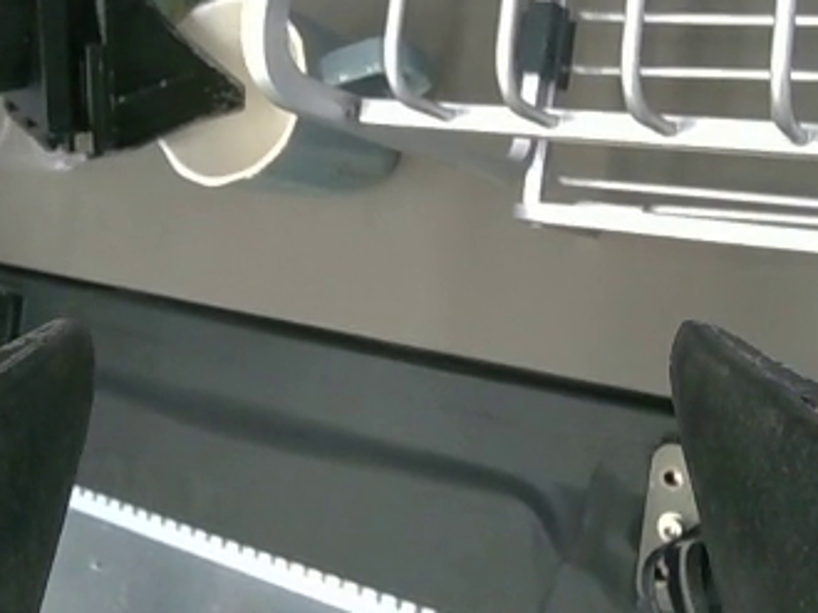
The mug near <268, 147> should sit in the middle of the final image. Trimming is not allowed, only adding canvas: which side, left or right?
Left

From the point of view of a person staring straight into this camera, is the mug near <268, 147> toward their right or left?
Right

